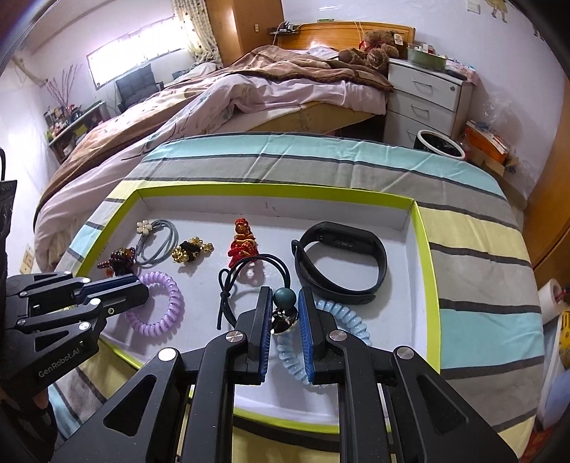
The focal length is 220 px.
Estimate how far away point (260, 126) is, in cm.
69.4
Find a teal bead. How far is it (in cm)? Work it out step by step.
Position in the image: (284, 298)
Edge pixels: (282, 287), (287, 308)
Apparent size = √((287 − 282)² + (308 − 287)²) = 22 px
Real size ≈ 1.2 cm
Distance = focal length × real size / apparent size = 220 × 1.2 / 22 = 12.0 cm
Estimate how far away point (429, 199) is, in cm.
18.4
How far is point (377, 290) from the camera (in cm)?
12.6
